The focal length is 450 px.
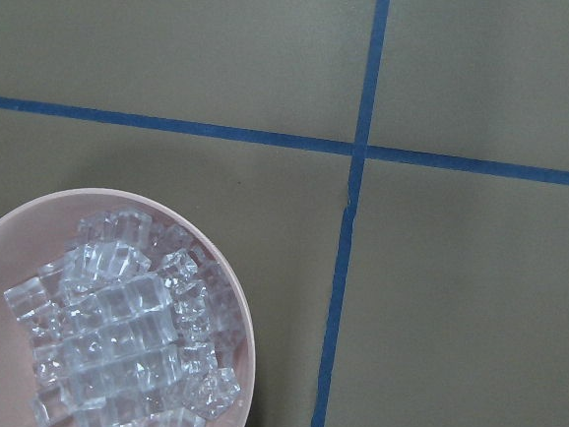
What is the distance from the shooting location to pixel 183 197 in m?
0.366

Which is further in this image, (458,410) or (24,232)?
(458,410)

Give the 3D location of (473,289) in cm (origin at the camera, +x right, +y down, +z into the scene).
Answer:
(14.0, 5.7, 33.9)

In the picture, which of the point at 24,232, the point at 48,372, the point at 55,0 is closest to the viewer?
the point at 24,232

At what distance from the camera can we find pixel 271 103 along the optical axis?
359 mm

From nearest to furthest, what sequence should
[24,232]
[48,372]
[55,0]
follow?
[24,232]
[48,372]
[55,0]

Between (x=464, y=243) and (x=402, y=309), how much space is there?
6.8cm

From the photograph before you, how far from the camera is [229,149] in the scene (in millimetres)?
362

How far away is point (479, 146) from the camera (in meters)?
0.340

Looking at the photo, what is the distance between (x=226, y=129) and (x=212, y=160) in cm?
2.8

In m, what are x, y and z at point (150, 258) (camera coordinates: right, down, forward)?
(-0.092, 0.031, 0.312)

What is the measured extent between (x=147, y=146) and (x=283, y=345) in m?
0.193

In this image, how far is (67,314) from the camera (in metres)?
0.320

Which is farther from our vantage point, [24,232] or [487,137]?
[487,137]

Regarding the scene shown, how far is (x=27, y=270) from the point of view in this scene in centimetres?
32.7

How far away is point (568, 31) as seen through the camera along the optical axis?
33.5 cm

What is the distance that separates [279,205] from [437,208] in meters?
0.121

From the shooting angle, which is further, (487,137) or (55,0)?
(55,0)

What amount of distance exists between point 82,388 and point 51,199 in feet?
0.439

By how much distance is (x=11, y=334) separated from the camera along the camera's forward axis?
12.97 inches

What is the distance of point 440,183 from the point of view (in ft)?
1.127

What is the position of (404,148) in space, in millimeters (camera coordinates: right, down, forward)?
(91, -50, 347)

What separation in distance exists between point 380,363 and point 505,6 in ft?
0.941
